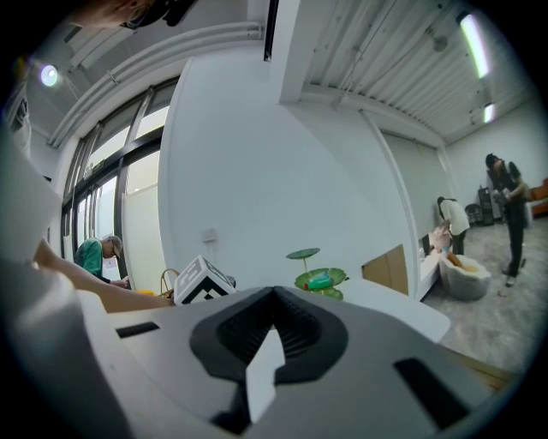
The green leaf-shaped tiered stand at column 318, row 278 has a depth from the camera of 43.7 centimeters.
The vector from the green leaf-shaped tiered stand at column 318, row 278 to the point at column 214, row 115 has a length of 148.8 centimeters.
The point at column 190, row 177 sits 84.8 centimeters from the camera.
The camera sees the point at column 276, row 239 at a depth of 87.1 centimeters.
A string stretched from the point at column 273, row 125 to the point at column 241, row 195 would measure 70.9 centimeters.
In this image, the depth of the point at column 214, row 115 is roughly 94.3 centimeters.
